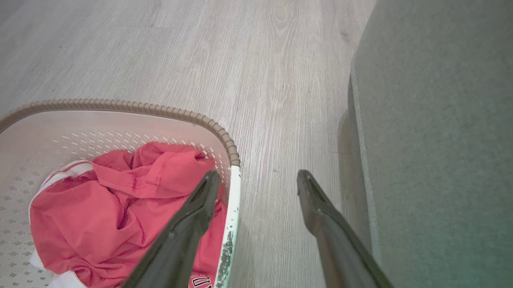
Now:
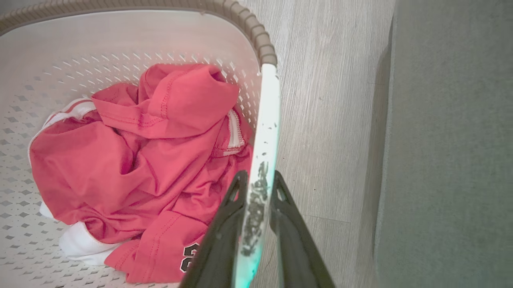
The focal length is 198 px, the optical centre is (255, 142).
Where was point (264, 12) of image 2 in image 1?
[209, 74]
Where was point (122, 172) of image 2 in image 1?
moved
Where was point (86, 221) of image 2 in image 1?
moved
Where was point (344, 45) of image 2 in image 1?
[298, 110]
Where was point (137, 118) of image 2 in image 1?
moved
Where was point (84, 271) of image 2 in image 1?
out of view
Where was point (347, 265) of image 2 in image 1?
out of view
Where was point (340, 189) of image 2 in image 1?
out of view
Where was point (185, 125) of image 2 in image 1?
moved
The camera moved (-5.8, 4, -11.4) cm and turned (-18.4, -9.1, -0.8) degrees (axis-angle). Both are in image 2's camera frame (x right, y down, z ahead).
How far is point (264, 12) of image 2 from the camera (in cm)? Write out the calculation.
In image 1: (209, 74)
Lens distortion: small
With the camera's turn undone = (209, 74) rotated by (18.4, 9.1, 0.8) degrees = (238, -7)
Disparity in x = 238 - 264 = -26 px
Pixels from centre = 238 - 255 = -17 px
Depth = (focal length · move right - pixels from centre · move ahead) / disparity = (198 · (-5.8) - (-17) · (-11.4)) / (-26) = (-1148.4 - 193.8) / (-26) = -1342.2 / (-26) = 51.6 cm
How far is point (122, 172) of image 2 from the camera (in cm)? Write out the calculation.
In image 1: it moved, so can't triangulate
Depth by eye ≈ 18.9 cm
